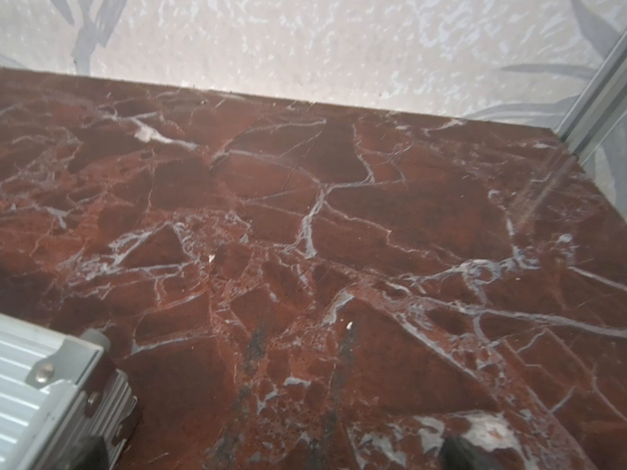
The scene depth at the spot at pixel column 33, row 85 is 0.350 metres.
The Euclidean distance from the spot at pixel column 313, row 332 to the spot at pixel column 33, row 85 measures 0.403 metres.
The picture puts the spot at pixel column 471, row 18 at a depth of 0.394 metres.
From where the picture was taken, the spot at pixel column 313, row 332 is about 0.206 metres away.
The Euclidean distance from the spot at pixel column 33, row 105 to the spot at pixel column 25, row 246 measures 0.199 metres.
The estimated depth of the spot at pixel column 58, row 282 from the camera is 0.197 metres.
